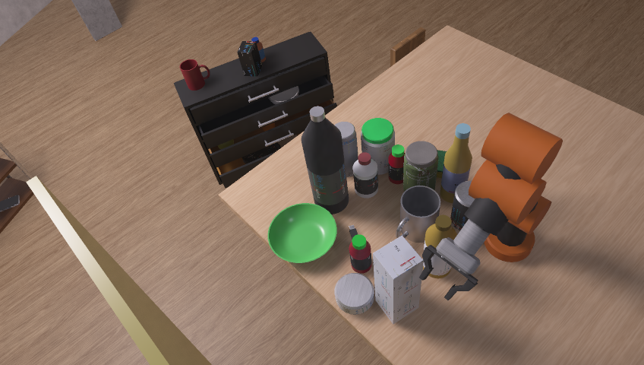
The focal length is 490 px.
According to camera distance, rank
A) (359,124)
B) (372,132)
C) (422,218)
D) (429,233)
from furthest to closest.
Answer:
1. (359,124)
2. (372,132)
3. (422,218)
4. (429,233)

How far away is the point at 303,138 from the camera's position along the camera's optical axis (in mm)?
1039

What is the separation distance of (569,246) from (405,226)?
36.5 centimetres

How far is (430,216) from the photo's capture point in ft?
3.440

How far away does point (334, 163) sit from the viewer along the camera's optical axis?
1060 mm

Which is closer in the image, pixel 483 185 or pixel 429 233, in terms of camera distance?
pixel 483 185

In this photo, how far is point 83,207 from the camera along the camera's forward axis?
2434 millimetres

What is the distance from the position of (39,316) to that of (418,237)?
1797mm

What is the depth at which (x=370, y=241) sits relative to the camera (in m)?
1.146

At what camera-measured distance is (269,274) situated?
2088mm

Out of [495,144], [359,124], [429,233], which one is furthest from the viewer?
[359,124]

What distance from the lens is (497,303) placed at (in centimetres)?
102.2

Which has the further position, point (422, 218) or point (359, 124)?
point (359, 124)

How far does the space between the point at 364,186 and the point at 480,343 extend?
0.433 meters

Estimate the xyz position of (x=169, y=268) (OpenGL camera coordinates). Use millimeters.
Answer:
(-679, -381, -2163)

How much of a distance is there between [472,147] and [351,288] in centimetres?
52.2

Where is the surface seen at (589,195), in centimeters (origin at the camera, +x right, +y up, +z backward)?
(63.7, -3.2, -115.5)

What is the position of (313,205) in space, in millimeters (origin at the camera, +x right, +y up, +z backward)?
(-21, -57, -1186)

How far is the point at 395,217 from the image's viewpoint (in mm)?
1180

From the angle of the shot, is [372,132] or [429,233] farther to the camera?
[372,132]

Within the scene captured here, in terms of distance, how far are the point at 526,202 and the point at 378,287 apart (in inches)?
14.56

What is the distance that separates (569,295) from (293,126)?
1.456 m

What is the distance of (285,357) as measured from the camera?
1.863m
